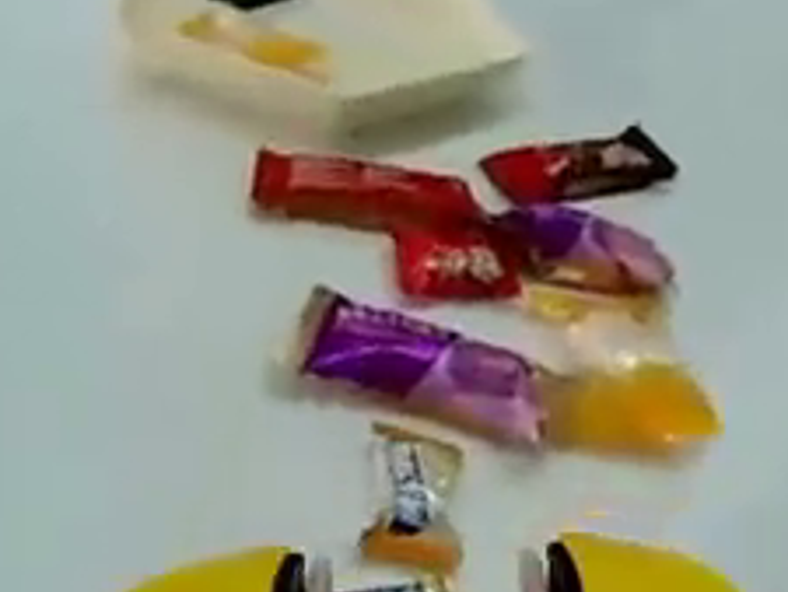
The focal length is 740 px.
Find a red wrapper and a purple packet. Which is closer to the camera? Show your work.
Red wrapper: pixel (625, 162), depth ≈ 33.5 cm
Purple packet: pixel (401, 359), depth ≈ 20.8 cm
Depths: 20.8 < 33.5
Answer: purple packet
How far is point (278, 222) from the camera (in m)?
0.268
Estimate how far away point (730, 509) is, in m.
0.205
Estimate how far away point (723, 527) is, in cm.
19.9
